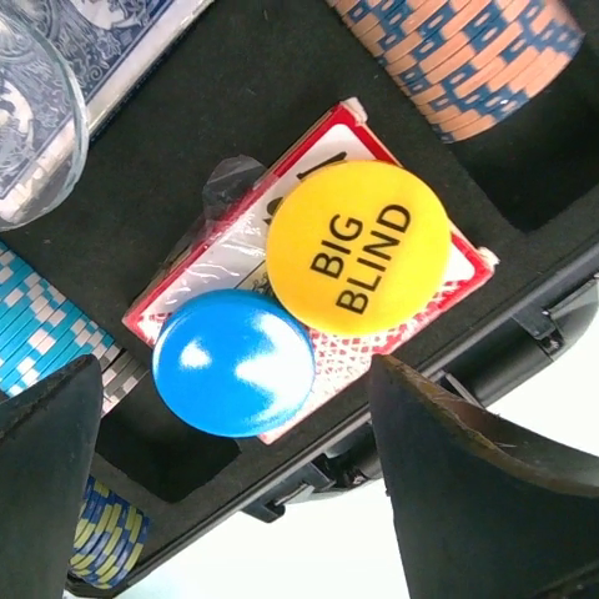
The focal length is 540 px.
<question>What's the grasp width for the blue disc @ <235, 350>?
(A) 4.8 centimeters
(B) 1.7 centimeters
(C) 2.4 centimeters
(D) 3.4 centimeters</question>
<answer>A</answer>
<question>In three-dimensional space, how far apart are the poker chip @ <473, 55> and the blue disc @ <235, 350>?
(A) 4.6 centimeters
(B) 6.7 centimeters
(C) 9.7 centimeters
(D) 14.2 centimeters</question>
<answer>C</answer>
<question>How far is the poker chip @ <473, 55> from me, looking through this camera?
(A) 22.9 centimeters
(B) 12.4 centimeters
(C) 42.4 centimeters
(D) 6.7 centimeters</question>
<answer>B</answer>
